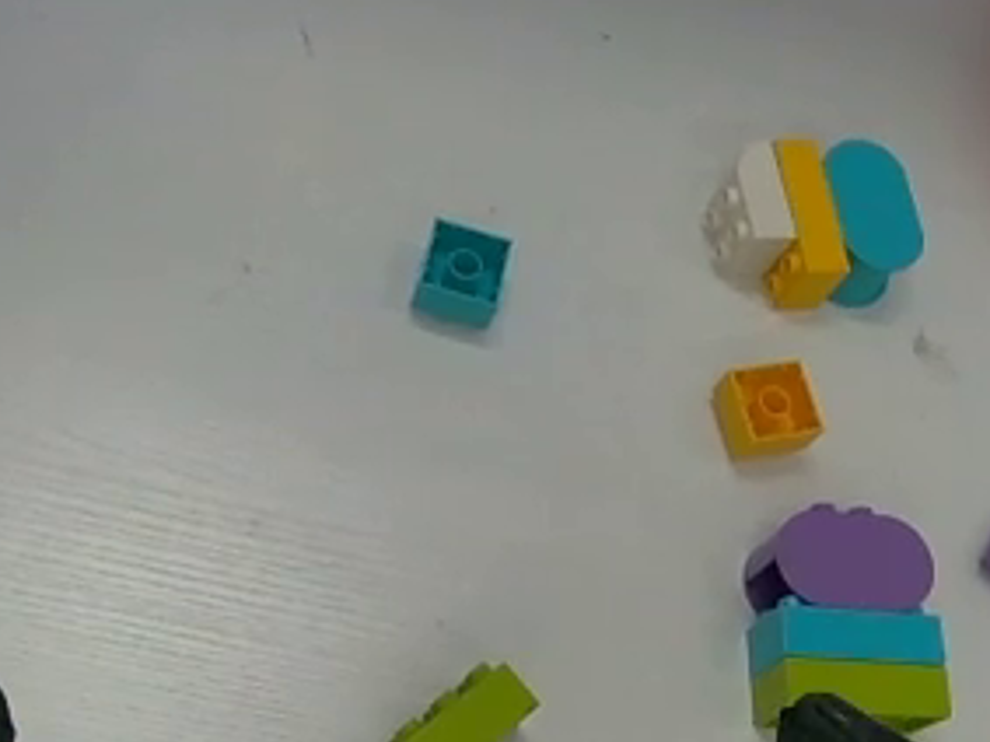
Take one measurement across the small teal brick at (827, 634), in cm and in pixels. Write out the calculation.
Physical size ~ 6.9 cm
Edges: (746, 640), (938, 626)
Apparent size = sqrt((938 - 746)**2 + (640 - 626)**2) = 193 px
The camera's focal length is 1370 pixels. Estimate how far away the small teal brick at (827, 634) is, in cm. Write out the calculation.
Depth = focal length * physical size / apparent size = 1370 * 6.9 / 193 = 49.0 cm
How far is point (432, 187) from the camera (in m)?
0.56
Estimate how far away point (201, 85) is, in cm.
55.4
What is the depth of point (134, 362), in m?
0.51
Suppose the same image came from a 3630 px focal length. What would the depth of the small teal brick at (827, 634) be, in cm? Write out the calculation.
Depth = focal length * physical size / apparent size = 3630 * 6.9 / 193 = 129.8 cm
